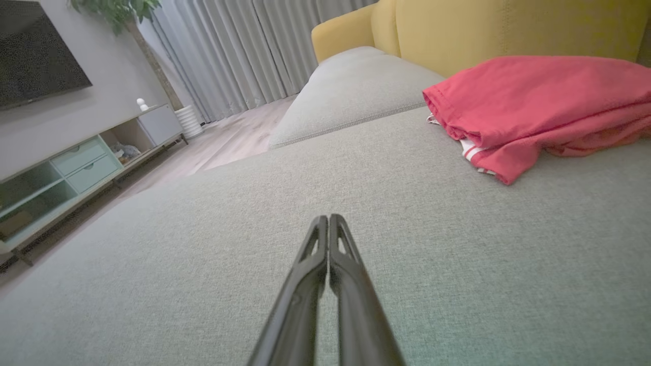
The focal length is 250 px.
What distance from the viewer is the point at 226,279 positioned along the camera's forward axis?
0.23 metres

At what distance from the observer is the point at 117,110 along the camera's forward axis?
2463mm

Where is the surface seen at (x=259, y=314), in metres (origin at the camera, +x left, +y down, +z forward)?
(0.051, 0.086, 0.192)

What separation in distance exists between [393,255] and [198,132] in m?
3.60

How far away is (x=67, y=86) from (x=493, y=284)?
308.1 cm

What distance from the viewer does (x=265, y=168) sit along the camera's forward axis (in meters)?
0.40

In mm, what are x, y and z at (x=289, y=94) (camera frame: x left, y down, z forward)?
(529, -1559, 3586)

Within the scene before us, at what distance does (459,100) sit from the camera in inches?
11.14

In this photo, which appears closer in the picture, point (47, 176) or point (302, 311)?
point (302, 311)

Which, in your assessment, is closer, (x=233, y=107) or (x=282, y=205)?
(x=282, y=205)

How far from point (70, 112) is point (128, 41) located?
1.25 metres

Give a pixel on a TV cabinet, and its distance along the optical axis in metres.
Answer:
(76, 168), 1.749 metres

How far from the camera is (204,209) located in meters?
0.34

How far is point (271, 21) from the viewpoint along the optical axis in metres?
3.12

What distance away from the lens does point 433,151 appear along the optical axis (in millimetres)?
282

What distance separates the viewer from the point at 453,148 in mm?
276

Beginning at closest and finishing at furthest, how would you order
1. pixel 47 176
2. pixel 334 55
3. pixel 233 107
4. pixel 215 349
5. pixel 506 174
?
pixel 215 349, pixel 506 174, pixel 47 176, pixel 334 55, pixel 233 107

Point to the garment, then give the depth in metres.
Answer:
[539,102], 0.231 metres

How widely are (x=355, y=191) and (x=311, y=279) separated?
197 millimetres
